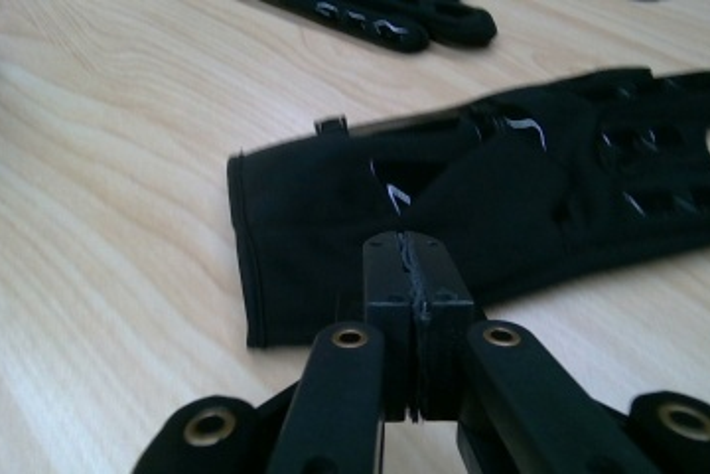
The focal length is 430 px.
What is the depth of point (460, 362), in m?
0.070
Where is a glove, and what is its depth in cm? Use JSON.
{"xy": [557, 176], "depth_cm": 15.9}
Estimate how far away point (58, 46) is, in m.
0.235
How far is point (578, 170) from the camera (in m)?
0.159
